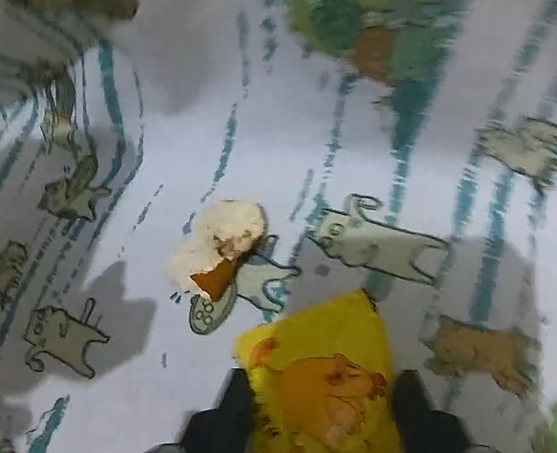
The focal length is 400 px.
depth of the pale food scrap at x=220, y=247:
15.8 cm
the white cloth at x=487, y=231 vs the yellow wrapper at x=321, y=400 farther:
The white cloth
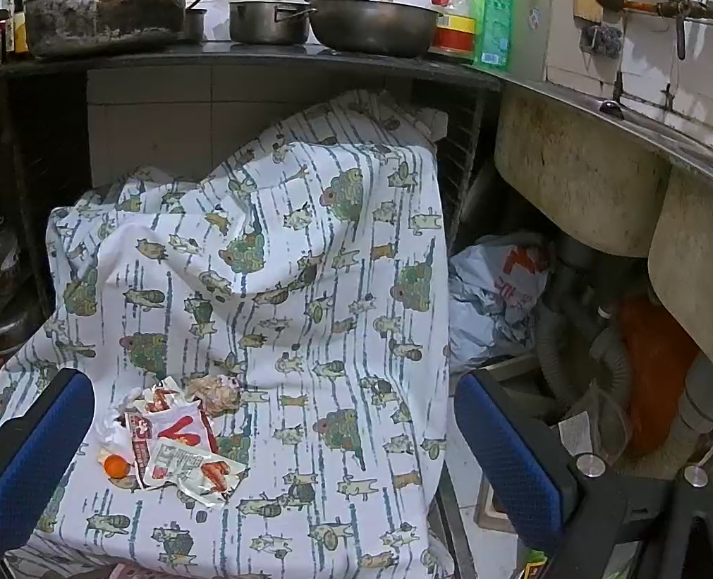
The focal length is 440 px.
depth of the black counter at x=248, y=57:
47.6 cm
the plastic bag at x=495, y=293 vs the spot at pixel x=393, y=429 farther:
The plastic bag at x=495, y=293
